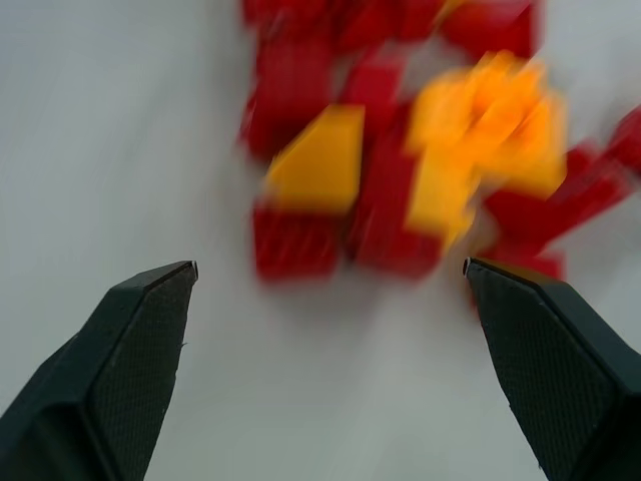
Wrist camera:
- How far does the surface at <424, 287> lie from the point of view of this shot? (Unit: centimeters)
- Roughly 15.8 cm from the viewpoint.
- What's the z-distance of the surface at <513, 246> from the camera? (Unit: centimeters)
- It's 15.7 cm away.
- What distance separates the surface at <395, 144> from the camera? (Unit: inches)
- The depth is 5.6 in.
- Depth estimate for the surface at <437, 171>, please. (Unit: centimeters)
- Somewhere near 13.7 cm.
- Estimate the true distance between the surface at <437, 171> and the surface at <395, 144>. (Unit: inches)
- The distance is about 0.7 in.
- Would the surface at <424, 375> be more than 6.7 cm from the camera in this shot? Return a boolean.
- true
